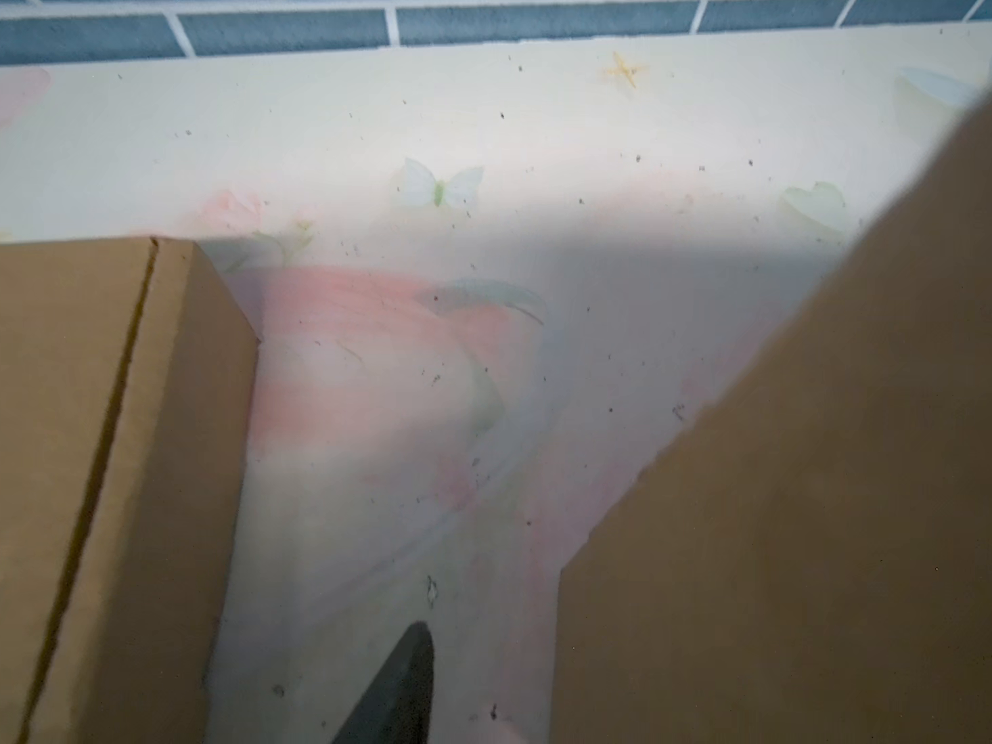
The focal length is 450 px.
(1) What advance is still needed to bring the fingertips level with the brown cardboard box at pixel (75, 356)?
Solution: 45 mm in the pointing direction.
(2) In the picture from the camera on the wrist, what's the up/down difference between the brown cardboard box at pixel (75, 356) and the gripper's direction line?
Solution: 41 mm up in the tool frame.
(3) What lateral offset separates the brown cardboard box at pixel (75, 356) from the gripper's fingertips?
Solution: Just about 112 mm left.
